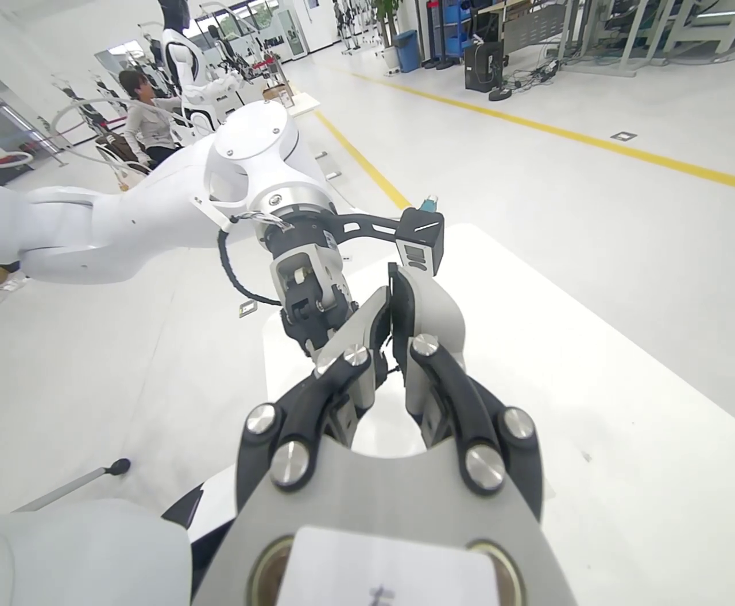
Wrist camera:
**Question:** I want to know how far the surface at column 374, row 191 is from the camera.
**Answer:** The surface at column 374, row 191 is at a depth of 2.31 m.

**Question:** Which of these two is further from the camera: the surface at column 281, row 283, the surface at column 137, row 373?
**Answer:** As for the surface at column 281, row 283 and the surface at column 137, row 373, the farther away is the surface at column 137, row 373.

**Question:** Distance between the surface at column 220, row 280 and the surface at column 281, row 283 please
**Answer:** distance from the surface at column 220, row 280 to the surface at column 281, row 283 is roughly 2.22 m

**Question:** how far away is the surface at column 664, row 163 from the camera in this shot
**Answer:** From the lens, the surface at column 664, row 163 is about 1.61 m away.

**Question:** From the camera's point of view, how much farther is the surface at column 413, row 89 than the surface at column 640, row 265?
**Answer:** The distance from the camera to the surface at column 413, row 89 minus the distance to the surface at column 640, row 265 comes out to 2.76 m.

